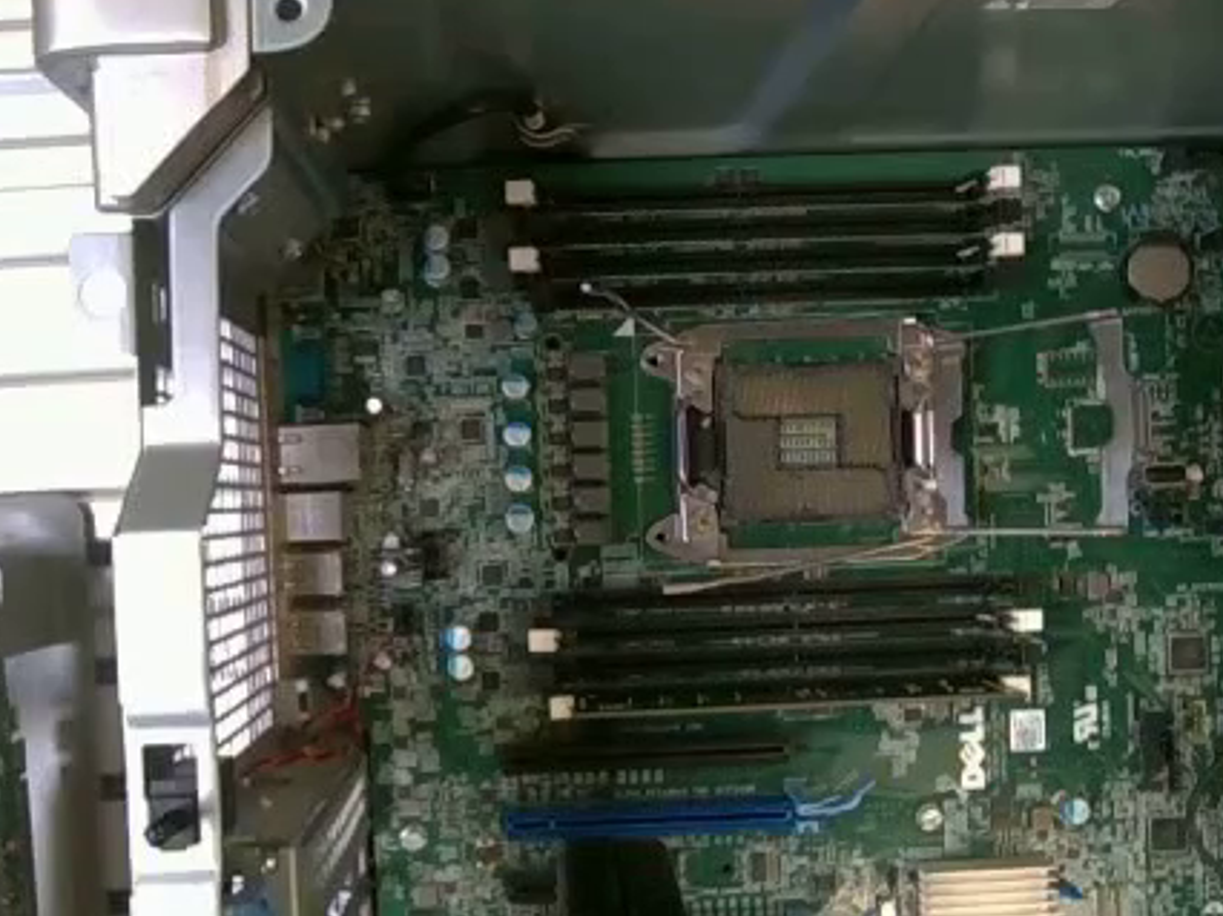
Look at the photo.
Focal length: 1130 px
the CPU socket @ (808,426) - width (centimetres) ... 8.4
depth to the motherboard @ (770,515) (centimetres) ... 35.3
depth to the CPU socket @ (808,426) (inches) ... 14.0
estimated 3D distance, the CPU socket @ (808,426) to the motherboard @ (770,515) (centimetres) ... 3.0
